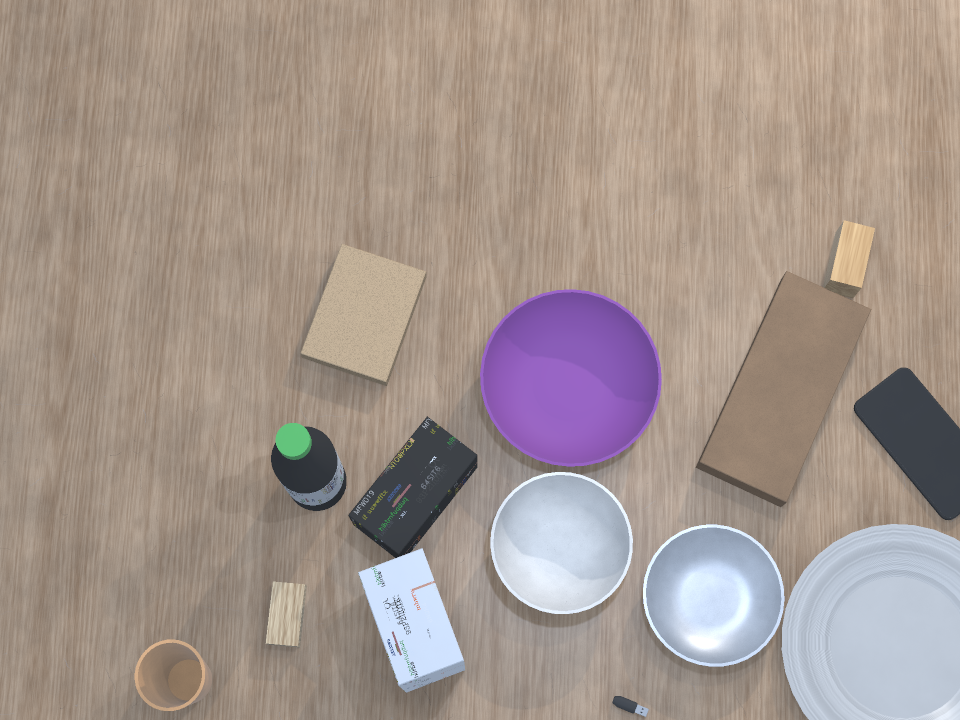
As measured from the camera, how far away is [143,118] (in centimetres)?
178.8

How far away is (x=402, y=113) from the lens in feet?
5.873

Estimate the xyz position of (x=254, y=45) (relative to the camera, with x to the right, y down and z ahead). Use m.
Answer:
(-0.242, -0.337, 1.807)

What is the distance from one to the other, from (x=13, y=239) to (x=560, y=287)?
1.876 feet

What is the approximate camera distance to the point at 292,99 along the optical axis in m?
1.793

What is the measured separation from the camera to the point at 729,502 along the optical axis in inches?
66.75

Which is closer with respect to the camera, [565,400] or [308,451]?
[308,451]

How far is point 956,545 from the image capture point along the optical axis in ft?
5.475

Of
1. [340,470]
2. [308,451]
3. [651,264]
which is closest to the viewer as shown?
[308,451]

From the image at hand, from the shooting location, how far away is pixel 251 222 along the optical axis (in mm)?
1762

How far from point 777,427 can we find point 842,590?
0.173m

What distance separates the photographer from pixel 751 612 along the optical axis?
166.4 centimetres

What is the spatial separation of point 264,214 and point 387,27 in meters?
0.246

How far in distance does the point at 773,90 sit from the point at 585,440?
43.3 cm

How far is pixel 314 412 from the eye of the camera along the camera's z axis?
5.629 feet

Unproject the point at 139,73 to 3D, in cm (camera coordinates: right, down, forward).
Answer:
(-36.3, -30.6, 180.0)

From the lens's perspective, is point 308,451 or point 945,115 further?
point 945,115

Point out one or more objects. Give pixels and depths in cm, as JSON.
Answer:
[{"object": "bottle", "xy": [308, 467], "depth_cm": 152.7}, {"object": "plug", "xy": [629, 705], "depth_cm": 163.9}]
